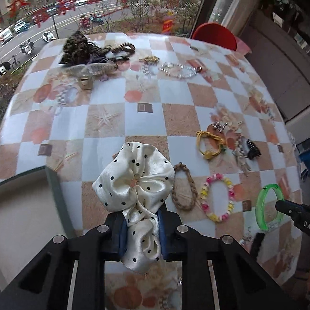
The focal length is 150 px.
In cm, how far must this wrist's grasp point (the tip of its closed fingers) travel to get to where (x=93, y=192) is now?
9.8

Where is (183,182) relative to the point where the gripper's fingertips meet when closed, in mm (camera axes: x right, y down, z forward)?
(54, 0, 90)

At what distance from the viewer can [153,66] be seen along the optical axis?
0.29m

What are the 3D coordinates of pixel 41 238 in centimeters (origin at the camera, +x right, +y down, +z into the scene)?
(-16.6, 12.3, 14.4)

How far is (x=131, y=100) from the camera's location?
249mm

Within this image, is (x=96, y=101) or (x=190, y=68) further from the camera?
(x=190, y=68)

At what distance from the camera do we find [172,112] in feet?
0.84

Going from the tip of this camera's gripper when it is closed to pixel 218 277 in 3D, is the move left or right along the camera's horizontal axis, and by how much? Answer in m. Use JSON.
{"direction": "right", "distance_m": 0.044}

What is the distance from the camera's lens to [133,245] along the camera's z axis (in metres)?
0.08

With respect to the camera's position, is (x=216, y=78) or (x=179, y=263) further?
(x=216, y=78)

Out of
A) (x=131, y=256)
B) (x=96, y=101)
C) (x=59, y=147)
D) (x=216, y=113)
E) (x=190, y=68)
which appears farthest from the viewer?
(x=190, y=68)

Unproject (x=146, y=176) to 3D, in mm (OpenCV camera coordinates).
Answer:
(-6, 15, 101)

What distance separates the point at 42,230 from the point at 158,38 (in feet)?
1.78

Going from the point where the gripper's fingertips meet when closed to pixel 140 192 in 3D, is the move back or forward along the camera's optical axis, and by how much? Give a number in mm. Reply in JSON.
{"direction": "back", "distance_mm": 33}

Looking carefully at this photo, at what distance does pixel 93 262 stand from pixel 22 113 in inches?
12.41

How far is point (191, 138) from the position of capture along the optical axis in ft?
0.81

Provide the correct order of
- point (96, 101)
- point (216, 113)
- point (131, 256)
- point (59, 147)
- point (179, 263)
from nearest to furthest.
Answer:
point (131, 256) < point (179, 263) < point (59, 147) < point (96, 101) < point (216, 113)

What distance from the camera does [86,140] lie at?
0.694 ft

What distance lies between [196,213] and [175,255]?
159 millimetres

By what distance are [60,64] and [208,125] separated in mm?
359

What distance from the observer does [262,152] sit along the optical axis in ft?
0.89

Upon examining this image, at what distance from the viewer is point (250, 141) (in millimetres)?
261

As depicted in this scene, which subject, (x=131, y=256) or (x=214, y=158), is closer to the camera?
(x=131, y=256)

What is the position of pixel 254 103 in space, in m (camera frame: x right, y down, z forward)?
(0.277, -0.145, 0.322)

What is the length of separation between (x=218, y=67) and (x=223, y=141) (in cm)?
25.3

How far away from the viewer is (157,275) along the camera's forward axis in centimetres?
16.5

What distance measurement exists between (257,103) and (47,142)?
0.50 meters
